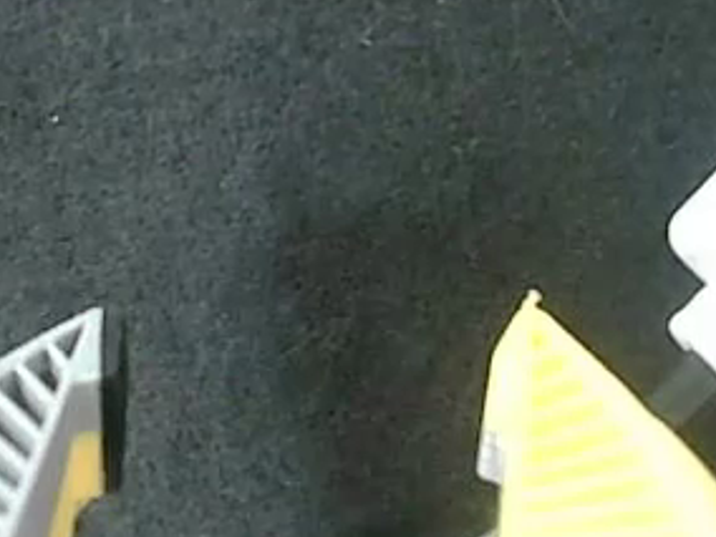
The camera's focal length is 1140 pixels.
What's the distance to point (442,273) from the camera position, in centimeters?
Looks like 15.2 centimeters.
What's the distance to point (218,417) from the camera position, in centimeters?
Looks like 15.5 centimeters.
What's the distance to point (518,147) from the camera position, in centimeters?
Looks like 15.2 centimeters.
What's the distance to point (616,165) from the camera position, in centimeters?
Looks like 15.0 centimeters.
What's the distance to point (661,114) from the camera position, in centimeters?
Looks like 15.0 centimeters.
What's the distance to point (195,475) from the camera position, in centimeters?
Looks like 15.5 centimeters.
